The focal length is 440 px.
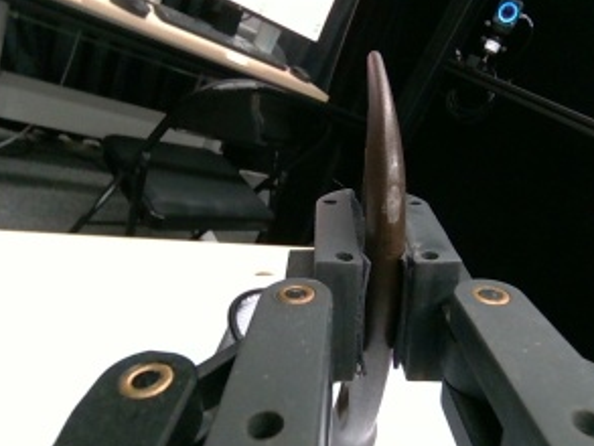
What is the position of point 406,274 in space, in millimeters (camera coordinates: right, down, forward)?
(22, 10, 84)

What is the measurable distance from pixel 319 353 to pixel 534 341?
0.031 metres

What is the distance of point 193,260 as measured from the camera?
1.717 feet

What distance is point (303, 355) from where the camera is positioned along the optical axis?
6.1 cm

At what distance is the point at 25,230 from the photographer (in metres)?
1.421

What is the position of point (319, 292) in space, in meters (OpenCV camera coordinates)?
(0.004, 0.012, 0.076)

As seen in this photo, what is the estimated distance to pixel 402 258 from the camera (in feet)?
0.284

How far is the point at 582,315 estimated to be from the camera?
1.061m

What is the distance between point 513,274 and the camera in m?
1.215

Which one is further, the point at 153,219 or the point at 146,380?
the point at 153,219

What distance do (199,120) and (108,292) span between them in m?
0.640

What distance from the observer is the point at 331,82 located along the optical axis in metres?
1.458

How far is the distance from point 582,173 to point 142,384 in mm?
1285

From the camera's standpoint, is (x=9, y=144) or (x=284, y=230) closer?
(x=284, y=230)

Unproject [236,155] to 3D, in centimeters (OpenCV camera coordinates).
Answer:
(-28.3, -32.3, 213.6)

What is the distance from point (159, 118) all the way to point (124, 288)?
1381mm

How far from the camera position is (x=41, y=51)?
66.65 inches

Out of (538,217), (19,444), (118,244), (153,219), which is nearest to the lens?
(19,444)

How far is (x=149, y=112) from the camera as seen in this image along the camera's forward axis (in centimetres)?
166.7

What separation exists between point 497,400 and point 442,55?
4.684ft

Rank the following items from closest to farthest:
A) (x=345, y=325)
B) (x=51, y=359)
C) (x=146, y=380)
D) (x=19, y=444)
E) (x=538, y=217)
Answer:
1. (x=146, y=380)
2. (x=345, y=325)
3. (x=19, y=444)
4. (x=51, y=359)
5. (x=538, y=217)

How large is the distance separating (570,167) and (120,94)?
169.1cm

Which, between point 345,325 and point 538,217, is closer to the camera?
point 345,325
